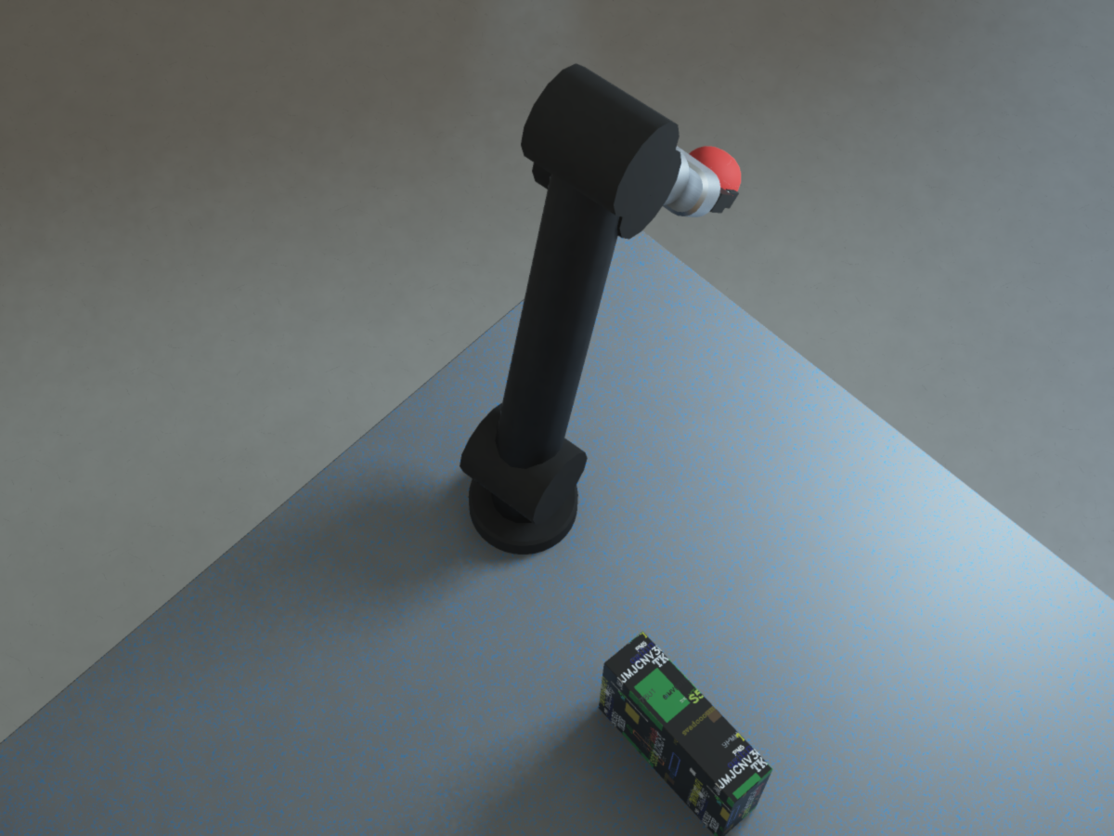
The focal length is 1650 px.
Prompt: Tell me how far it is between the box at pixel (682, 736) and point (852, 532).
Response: 0.4 meters

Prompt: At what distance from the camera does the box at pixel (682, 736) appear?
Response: 1.8 meters

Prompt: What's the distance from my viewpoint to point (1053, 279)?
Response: 3.5 meters

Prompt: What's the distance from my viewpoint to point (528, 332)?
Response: 1.8 meters

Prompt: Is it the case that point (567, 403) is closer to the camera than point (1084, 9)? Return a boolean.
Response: true

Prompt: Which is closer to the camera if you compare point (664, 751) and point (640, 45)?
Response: point (664, 751)

